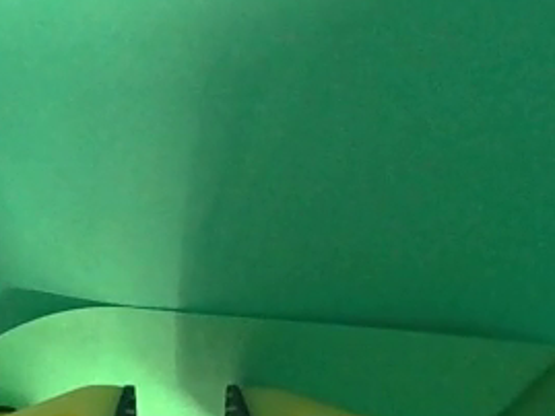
Which is closest to the camera between the spot at pixel x=531, y=369 and the spot at pixel x=141, y=209? Format: JSON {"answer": "spot at pixel x=531, y=369"}
Which is closest to the camera between the spot at pixel x=31, y=64 and the spot at pixel x=372, y=268? Format: JSON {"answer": "spot at pixel x=372, y=268"}
Which is closest to the camera between the spot at pixel x=438, y=81 and the spot at pixel x=112, y=147? Format: JSON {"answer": "spot at pixel x=438, y=81"}
What's the camera's distance to the spot at pixel x=271, y=316? Use centimeters. Format: JSON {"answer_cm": 9.1}
